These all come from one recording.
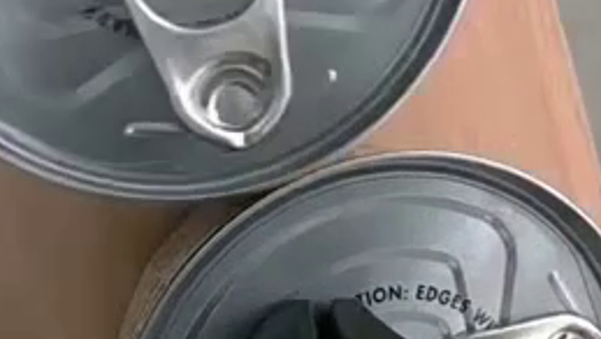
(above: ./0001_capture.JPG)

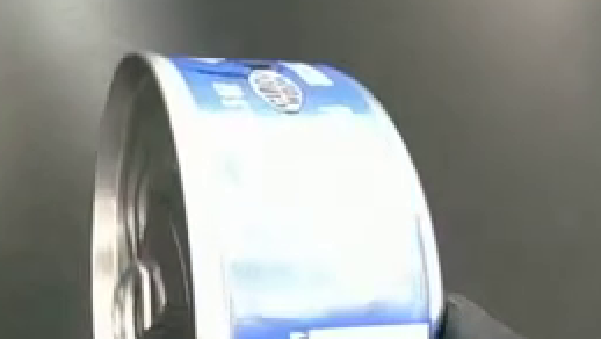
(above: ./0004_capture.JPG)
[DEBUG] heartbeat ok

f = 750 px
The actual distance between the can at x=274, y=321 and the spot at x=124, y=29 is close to 18 centimetres.
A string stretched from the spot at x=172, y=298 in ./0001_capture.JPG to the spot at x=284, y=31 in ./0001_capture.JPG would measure 4 centimetres.
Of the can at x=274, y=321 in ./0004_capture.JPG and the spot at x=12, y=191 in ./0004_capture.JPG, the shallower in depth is the can at x=274, y=321 in ./0004_capture.JPG.
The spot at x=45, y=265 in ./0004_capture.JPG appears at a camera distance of 19 centimetres.
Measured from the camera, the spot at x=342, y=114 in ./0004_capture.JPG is 10 centimetres away.
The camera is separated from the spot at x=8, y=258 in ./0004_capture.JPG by 19 centimetres.
